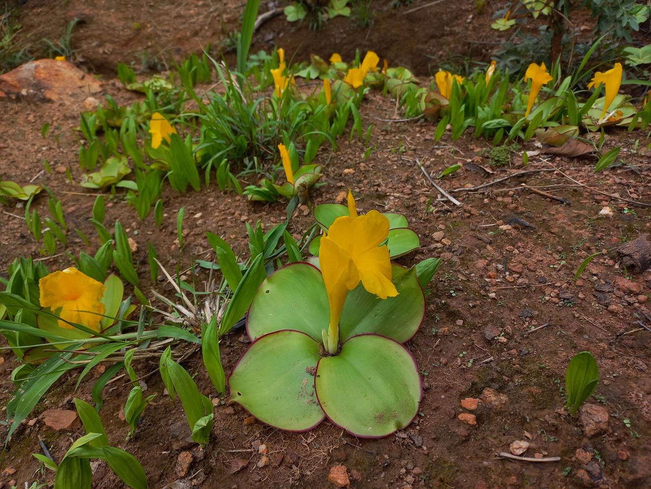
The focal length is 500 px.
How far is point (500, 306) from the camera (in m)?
0.457
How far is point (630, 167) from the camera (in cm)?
58.8
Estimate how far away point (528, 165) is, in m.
0.636
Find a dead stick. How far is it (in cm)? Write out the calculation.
Location: (503, 179)
Edge pixels: (449, 190), (551, 169)
Size in pixels = √((551 − 449)² + (190 − 169)²) = 104 px
True size ≈ 12.6 cm
Depth = focal length × true size / size in pixels = 500 × 12.6 / 104 = 60.6 cm
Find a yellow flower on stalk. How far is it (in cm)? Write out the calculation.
Location: (354, 263)
Edge pixels: (332, 352), (369, 211)
Size in pixels = √((369 − 332)² + (352 − 211)²) = 146 px
True size ≈ 10.0 cm
Depth = focal length × true size / size in pixels = 500 × 10.0 / 146 = 34.2 cm
